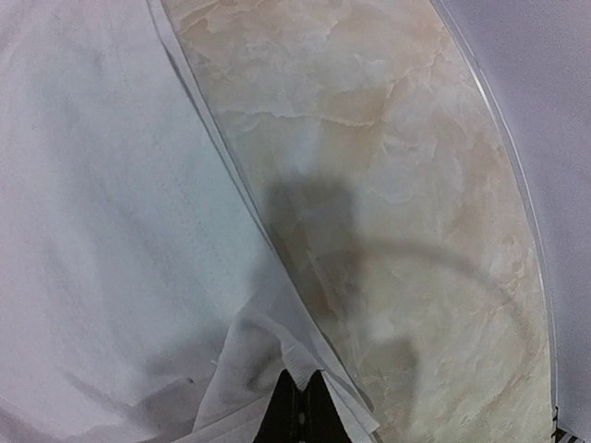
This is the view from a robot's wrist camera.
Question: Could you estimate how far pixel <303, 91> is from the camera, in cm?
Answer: 13.1 cm

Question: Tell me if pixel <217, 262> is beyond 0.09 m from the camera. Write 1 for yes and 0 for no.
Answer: 1

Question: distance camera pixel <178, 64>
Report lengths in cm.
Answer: 11.8 cm

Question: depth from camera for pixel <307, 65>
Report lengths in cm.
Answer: 13.2 cm

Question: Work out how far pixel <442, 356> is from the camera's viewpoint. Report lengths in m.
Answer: 0.145 m

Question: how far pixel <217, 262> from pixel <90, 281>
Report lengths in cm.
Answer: 5.5 cm

